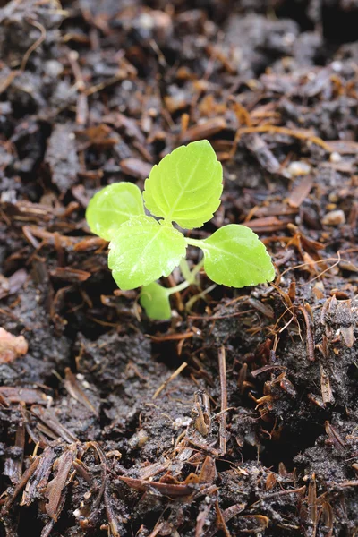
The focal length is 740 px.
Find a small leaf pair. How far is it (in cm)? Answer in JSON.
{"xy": [165, 242], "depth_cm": 15.6}
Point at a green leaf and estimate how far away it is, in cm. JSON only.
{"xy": [185, 185], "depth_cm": 15.7}
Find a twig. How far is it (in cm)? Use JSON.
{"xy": [223, 399], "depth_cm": 15.9}
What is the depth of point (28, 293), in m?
0.184
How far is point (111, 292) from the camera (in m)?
0.185
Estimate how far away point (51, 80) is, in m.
0.211
